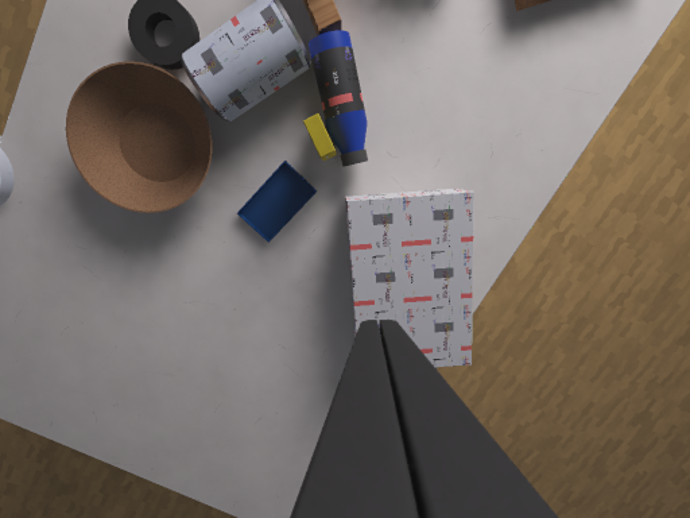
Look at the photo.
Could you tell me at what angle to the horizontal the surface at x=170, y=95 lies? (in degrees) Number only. 49
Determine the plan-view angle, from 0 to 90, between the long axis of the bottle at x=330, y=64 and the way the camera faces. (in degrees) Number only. 9
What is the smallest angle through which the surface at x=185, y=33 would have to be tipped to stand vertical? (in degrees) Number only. 88
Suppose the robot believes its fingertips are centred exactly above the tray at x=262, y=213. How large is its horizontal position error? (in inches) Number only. 3.5
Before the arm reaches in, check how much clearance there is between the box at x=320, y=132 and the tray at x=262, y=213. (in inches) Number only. 1.2
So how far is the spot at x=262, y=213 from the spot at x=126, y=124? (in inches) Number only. 7.1
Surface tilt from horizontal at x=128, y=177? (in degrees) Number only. 47
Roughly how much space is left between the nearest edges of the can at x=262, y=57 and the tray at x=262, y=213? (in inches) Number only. 2.6
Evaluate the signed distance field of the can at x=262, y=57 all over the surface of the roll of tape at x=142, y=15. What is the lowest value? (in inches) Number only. 0.5
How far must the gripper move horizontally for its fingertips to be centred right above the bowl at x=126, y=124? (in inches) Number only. 9.4
